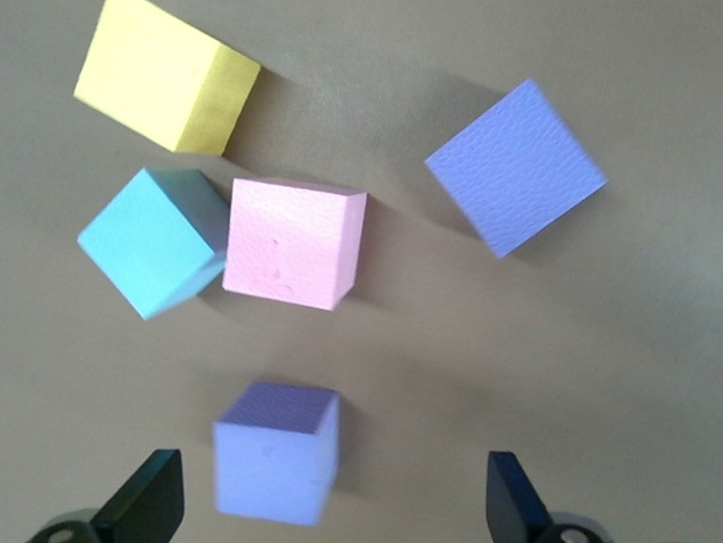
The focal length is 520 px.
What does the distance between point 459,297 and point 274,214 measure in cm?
12.5

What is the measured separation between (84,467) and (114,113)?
0.897ft

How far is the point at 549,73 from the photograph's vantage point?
285 millimetres

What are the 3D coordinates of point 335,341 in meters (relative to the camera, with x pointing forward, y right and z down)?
(0.335, -0.017, 0.046)

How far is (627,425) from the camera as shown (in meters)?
0.312

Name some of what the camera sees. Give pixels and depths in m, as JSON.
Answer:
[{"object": "yellow foam cube", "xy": [166, 71], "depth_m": 0.261}, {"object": "light blue foam cube", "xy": [149, 242], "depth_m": 0.278}, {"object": "pink foam cube", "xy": [295, 242], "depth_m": 0.263}, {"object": "purple foam cube", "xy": [275, 450], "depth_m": 0.288}]

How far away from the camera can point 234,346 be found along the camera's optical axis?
1.143 feet

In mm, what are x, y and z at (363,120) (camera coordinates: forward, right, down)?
(306, 1, -89)

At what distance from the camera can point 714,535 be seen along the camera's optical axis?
0.316 metres

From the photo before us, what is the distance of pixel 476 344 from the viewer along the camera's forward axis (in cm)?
31.9

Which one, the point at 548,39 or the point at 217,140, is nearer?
the point at 548,39

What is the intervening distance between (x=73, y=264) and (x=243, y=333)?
0.426ft

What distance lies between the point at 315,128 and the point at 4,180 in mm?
222

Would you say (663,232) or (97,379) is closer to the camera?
(663,232)

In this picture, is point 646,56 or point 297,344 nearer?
point 646,56

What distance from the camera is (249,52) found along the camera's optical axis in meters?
0.311

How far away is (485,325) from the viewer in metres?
0.316

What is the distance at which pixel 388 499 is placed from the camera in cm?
35.0
